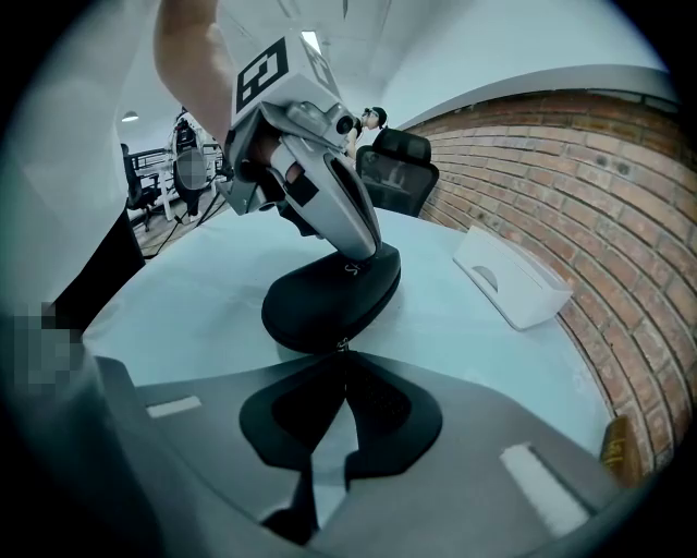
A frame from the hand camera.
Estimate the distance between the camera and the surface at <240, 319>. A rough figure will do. Around 12 centimeters.
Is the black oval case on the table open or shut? It appears shut.
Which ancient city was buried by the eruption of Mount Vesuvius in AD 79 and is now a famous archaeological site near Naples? The city was Pompeii.
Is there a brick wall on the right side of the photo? Yes, a brick wall is visible on the right side.
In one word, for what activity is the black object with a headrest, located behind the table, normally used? Sitting
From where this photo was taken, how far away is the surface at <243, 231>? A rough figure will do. Somewhere near 24 centimeters.
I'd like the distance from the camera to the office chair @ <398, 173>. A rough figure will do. Estimated at 85 centimeters.
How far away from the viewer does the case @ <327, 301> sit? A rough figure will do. Approximately 10 centimeters.
